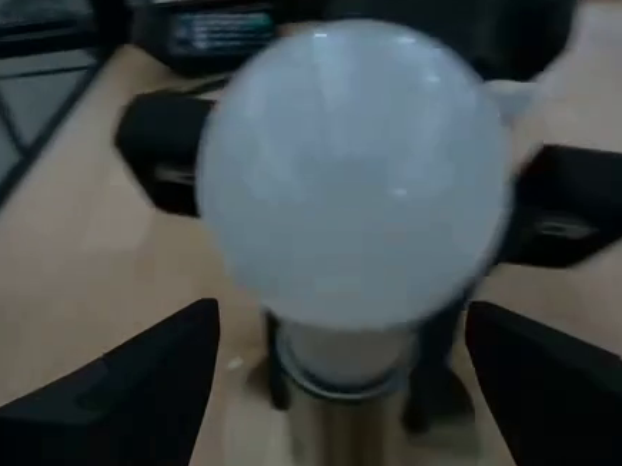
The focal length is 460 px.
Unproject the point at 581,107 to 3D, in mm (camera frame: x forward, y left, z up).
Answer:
(350, -200, 93)

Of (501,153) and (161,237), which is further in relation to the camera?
(161,237)

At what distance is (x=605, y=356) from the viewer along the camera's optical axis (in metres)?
0.077

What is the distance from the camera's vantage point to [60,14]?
1.844 ft

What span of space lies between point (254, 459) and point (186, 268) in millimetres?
119

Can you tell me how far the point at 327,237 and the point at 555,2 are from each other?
10.3 centimetres

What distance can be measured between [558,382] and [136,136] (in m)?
0.146

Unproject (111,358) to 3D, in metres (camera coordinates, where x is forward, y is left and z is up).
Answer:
(0.074, 0.032, -0.020)

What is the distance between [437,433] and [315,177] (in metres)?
0.147

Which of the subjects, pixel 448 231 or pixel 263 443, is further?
pixel 263 443

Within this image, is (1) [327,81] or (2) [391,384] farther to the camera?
(2) [391,384]

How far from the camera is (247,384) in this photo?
0.203 metres

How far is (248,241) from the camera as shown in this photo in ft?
0.250

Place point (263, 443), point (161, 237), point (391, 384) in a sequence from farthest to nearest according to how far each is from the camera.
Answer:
point (161, 237), point (263, 443), point (391, 384)

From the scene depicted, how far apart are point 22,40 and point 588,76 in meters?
0.606

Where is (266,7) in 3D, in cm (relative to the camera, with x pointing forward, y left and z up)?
(53.0, 5.2, 25.7)

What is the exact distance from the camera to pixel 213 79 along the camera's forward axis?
17.01 inches

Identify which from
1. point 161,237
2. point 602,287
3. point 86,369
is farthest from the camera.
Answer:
point 161,237

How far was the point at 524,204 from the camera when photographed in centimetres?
17.0

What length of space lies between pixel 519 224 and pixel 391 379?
0.280 feet

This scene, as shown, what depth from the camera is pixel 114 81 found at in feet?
1.518

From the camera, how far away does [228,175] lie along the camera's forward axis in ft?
0.248

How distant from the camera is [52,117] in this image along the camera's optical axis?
1.376 ft
